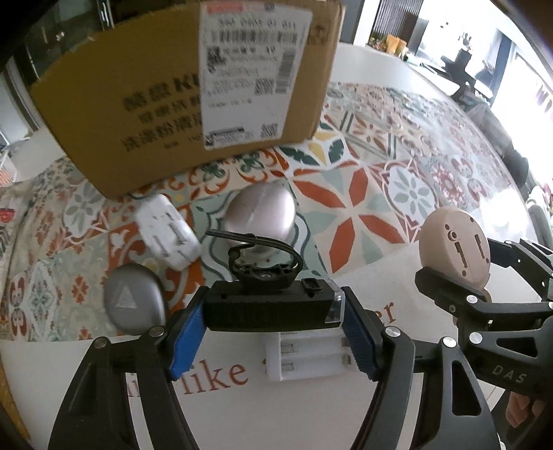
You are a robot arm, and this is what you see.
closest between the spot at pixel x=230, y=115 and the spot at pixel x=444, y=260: the spot at pixel x=444, y=260
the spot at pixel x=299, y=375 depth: 4.9in
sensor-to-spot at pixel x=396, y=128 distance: 10.0in
